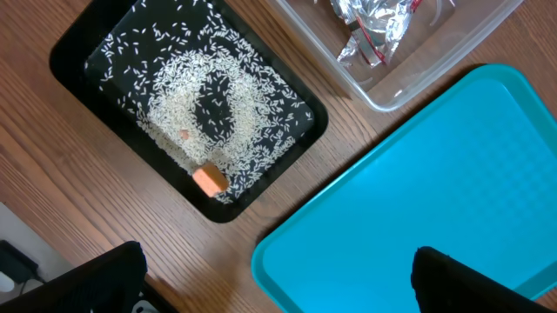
Would rotating the camera to the right push the black tray at <103, 13> further from the centre of view?
=> yes
If the black tray at <103, 13> were pushed to the left in the image, would it end up nearer the photo's centre?
=> no
